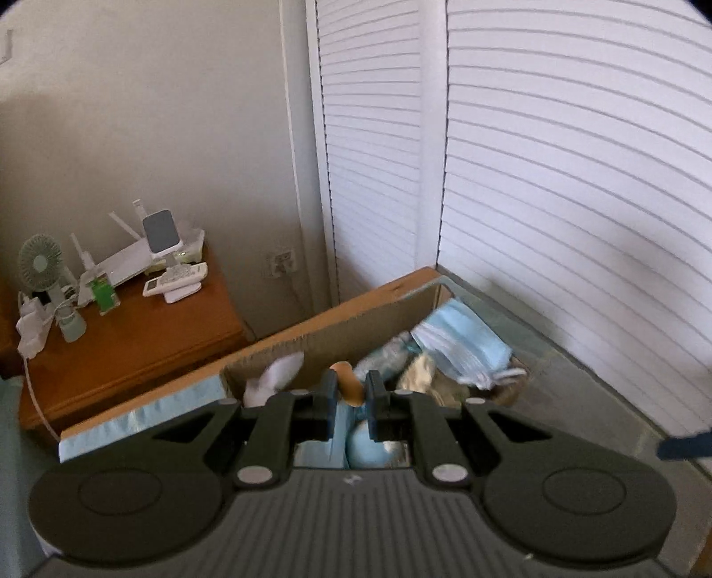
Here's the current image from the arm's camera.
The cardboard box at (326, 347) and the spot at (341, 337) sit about 0.6 in from each other.
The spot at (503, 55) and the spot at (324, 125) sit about 21.3 in from each other.
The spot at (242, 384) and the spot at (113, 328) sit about 16.3 in from each other.
